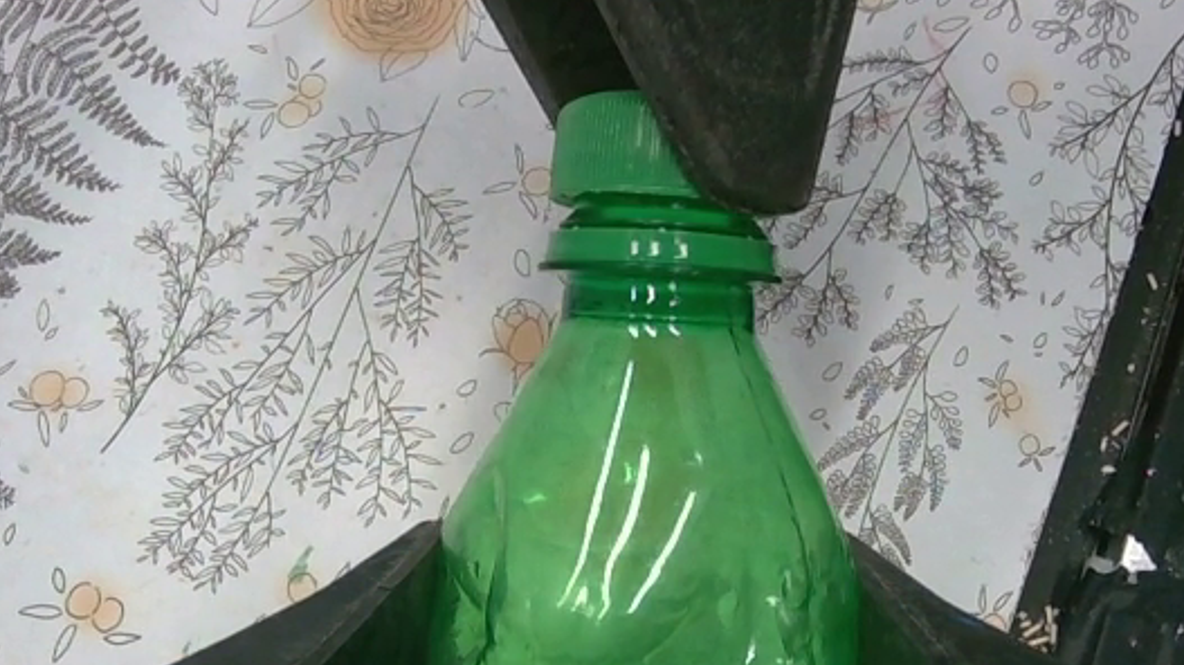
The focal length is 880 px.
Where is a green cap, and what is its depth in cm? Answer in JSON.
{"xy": [612, 147], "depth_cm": 10.7}
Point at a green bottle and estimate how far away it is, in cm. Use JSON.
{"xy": [643, 634], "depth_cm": 9.6}
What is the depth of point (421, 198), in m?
0.26
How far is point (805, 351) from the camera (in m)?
0.25
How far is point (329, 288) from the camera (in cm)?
25.0
